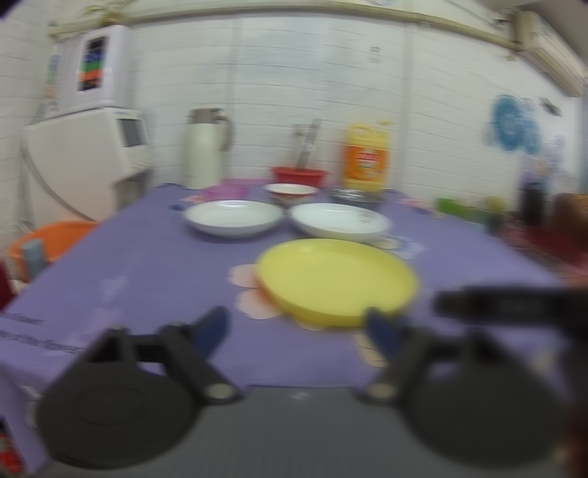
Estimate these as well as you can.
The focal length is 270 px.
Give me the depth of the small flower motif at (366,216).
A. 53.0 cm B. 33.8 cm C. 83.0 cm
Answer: A
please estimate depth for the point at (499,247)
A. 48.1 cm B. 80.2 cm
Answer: A
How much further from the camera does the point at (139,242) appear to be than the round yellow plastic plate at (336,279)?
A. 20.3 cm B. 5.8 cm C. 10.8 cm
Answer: B
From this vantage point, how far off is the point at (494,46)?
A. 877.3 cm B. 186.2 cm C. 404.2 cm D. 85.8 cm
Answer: D
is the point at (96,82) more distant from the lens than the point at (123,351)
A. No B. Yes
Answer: B
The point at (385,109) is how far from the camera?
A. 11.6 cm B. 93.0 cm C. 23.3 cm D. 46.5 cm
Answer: B
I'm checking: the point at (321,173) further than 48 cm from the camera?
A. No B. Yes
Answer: B
